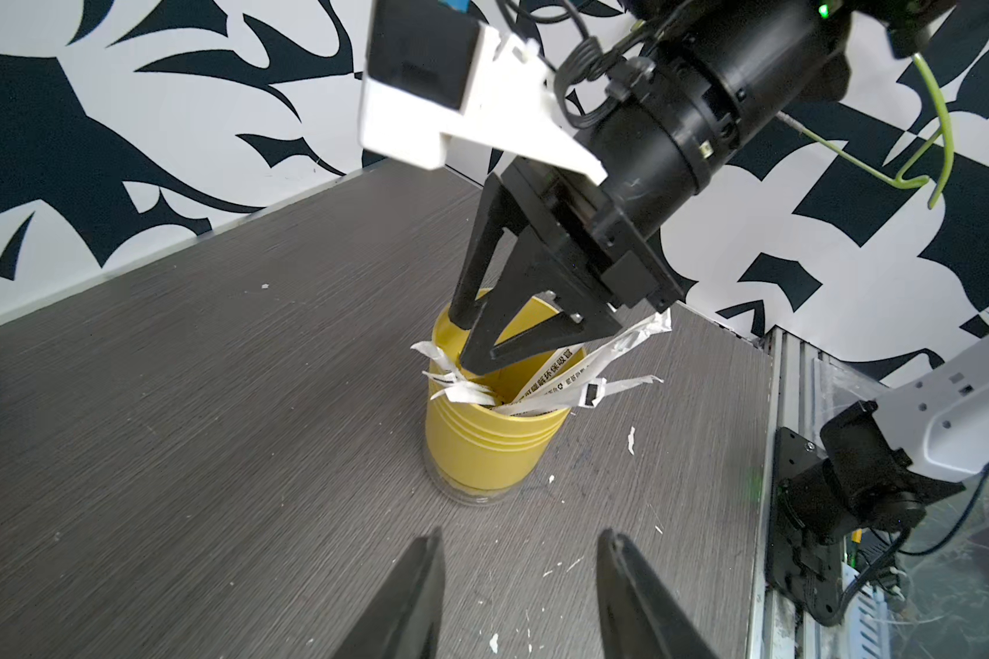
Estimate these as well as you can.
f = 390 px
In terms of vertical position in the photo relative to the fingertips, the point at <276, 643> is further down.
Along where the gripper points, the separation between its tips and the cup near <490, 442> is 144 mm.
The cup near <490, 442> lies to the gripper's left.
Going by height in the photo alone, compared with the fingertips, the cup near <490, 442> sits higher.
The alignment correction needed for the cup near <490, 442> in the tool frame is 16 mm left and 92 mm down.
